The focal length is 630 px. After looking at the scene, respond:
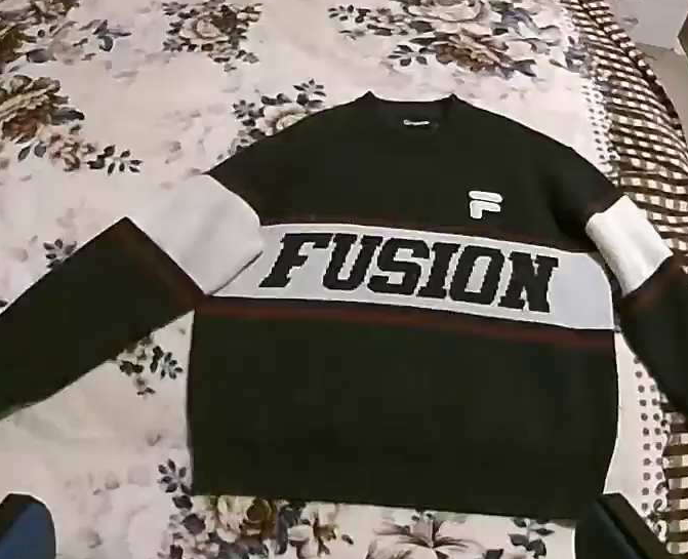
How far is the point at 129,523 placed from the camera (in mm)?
649

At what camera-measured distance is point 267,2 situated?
1111 mm

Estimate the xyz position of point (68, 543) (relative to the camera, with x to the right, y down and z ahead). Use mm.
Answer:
(-320, 306, 633)

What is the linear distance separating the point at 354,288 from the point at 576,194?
350 mm

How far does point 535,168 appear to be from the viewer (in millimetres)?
880

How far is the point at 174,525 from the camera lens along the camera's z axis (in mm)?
651

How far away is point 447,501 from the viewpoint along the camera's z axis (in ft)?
2.21

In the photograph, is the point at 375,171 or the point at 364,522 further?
the point at 375,171

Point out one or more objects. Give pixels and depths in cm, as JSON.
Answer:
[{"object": "floral bedspread", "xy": [125, 70], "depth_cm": 99.1}, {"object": "black sweater", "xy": [392, 398], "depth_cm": 70.8}]

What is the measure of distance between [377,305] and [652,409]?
0.38 m

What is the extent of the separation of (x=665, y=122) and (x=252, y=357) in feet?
2.73

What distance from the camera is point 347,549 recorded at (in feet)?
2.13

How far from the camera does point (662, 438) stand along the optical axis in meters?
0.70

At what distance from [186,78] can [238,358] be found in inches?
20.43

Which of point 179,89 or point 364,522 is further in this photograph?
point 179,89

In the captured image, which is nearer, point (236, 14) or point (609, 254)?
point (609, 254)

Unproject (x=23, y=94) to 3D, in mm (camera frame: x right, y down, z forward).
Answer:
(-551, -327, 952)

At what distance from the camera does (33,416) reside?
0.69 m
